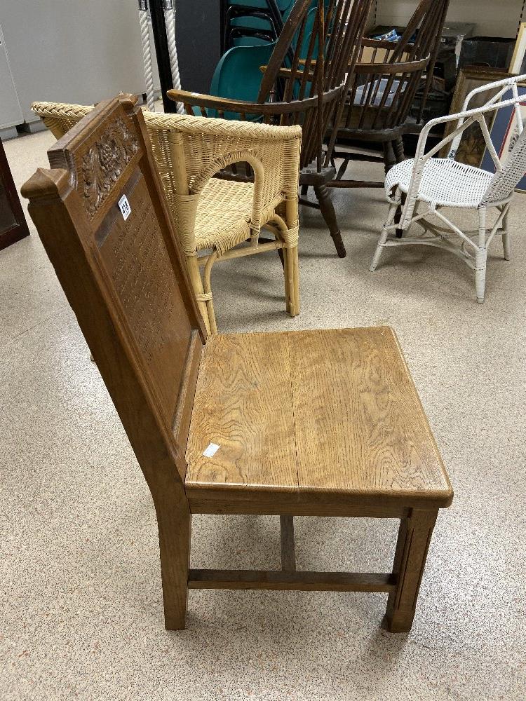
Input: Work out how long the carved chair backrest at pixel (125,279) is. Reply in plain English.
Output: The estimate for the length of the carved chair backrest at pixel (125,279) is 533 mm.
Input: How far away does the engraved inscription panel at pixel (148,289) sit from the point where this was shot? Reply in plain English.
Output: The camera sees the engraved inscription panel at pixel (148,289) at a depth of 1008 mm.
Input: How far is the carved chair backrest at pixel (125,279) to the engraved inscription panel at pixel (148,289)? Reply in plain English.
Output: The distance of the carved chair backrest at pixel (125,279) from the engraved inscription panel at pixel (148,289) is about 87 mm.
